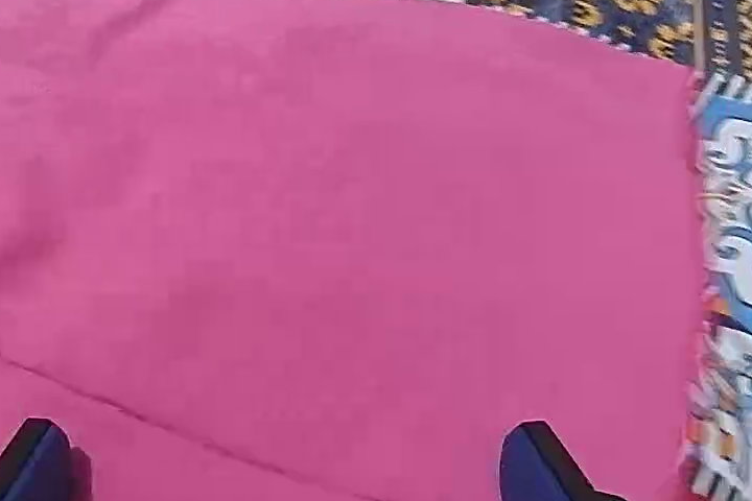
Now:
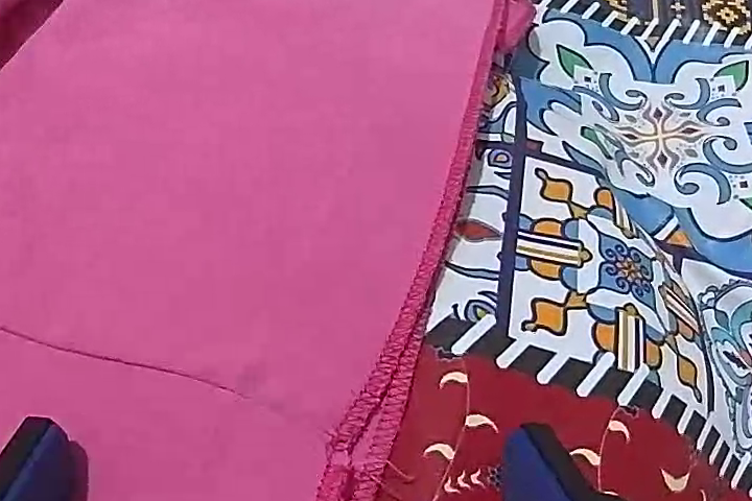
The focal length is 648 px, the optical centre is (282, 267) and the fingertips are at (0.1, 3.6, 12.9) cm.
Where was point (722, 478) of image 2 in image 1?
out of view
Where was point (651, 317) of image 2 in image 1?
[695, 392]
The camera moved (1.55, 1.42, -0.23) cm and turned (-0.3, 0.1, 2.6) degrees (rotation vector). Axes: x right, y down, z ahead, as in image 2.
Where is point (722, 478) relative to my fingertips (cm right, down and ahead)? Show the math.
Match in image 1: out of view, so can't triangulate
Estimated depth ≈ 13.7 cm
Right of the camera ≈ 11.8 cm
Down from the camera ≈ 5.7 cm
From the fingertips = (right, down, depth) - fingertips = (11.8, 5.7, 13.7) - (0.1, 3.6, 12.9) = (11.7, 2.1, 0.8) cm
Is that point where the fingertips would close? no
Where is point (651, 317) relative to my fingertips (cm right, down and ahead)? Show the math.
Match in image 1: (695, 392)
Lens distortion: too large to triangulate
Estimated depth ≈ 14.3 cm
Right of the camera ≈ 9.2 cm
Down from the camera ≈ 1.3 cm
From the fingertips = (right, down, depth) - fingertips = (9.2, 1.3, 14.3) - (0.1, 3.6, 12.9) = (9.1, -2.3, 1.4) cm
Is that point where the fingertips would close? no
